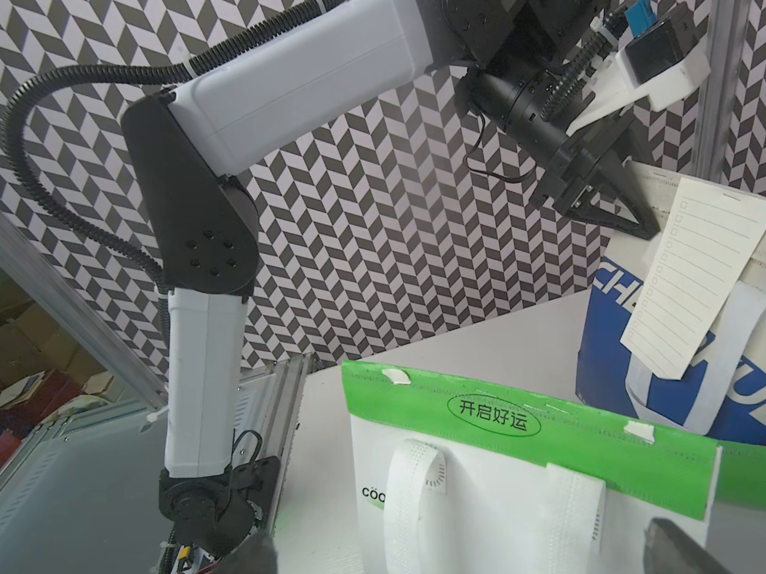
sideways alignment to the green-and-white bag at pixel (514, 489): 0.037 metres right
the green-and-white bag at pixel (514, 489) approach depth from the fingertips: 0.079 metres
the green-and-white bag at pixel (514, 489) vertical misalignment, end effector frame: 0.071 metres down
